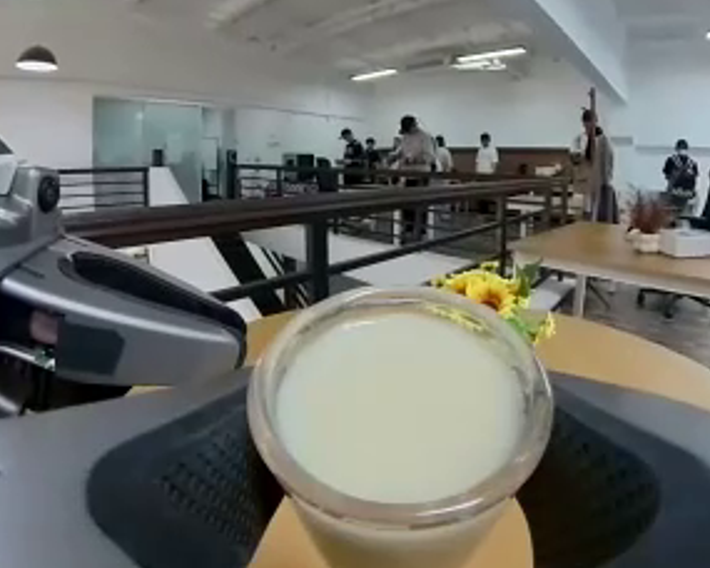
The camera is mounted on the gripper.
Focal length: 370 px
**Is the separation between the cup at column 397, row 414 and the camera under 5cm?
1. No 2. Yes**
1. No

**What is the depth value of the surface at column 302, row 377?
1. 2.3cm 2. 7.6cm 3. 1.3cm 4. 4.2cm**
2. 7.6cm

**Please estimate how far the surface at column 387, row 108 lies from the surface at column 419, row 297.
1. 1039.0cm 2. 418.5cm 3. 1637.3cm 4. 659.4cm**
4. 659.4cm

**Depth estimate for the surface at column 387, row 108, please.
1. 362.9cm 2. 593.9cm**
2. 593.9cm

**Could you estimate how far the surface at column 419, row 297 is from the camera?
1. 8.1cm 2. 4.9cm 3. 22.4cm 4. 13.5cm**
1. 8.1cm

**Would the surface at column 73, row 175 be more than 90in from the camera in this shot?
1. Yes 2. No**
1. Yes

